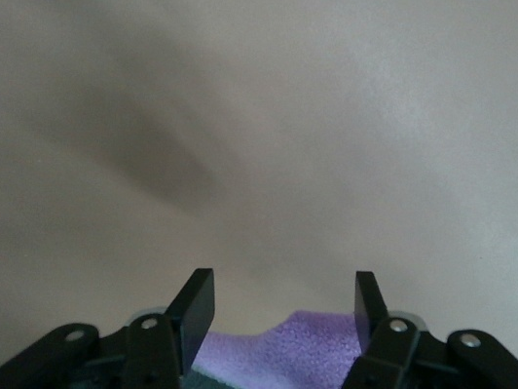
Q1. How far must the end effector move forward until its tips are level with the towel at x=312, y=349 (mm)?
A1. approximately 8 millimetres

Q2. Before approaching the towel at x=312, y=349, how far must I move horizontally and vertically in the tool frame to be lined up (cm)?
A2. right: 1.2 centimetres, down: 2.7 centimetres

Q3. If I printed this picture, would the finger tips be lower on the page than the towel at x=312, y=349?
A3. no

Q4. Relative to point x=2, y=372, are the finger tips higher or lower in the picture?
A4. higher

